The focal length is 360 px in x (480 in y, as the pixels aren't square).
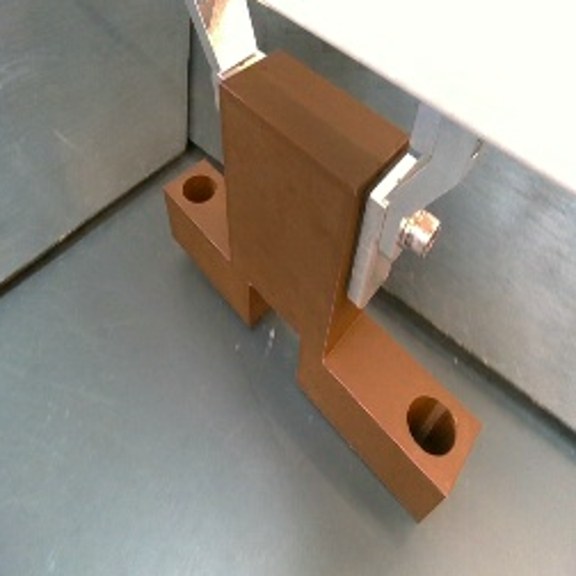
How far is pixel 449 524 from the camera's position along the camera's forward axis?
0.508 feet

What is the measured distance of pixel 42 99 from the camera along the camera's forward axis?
0.224m

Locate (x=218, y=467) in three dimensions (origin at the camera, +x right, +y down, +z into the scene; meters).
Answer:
(-0.032, 0.063, 0.165)

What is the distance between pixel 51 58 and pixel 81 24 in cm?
2.8

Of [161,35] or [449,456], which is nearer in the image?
[449,456]

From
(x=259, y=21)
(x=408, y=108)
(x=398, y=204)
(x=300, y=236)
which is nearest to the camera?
(x=398, y=204)

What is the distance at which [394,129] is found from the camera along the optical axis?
0.127 meters

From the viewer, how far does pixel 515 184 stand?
18.2 cm

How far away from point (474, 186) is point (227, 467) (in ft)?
0.541

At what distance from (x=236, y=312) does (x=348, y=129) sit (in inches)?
4.41

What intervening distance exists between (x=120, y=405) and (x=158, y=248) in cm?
8.7

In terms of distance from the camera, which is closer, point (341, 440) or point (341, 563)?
point (341, 563)

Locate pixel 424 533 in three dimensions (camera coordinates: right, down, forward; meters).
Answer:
(0.058, 0.079, 0.153)

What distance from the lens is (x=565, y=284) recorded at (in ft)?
0.560

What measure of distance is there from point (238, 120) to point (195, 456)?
11.5cm

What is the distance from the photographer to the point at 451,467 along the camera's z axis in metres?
0.149

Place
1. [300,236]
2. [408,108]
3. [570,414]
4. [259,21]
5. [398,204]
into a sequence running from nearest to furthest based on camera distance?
[398,204] < [300,236] < [570,414] < [408,108] < [259,21]

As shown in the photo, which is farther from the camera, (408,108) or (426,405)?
(408,108)

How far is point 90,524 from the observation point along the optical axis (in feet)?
0.494

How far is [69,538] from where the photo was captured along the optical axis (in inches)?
5.81

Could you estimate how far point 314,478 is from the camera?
16.3 centimetres

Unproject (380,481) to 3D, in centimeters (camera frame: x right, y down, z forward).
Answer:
(4.2, 6.6, 16.4)

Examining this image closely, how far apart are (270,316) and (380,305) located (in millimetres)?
66
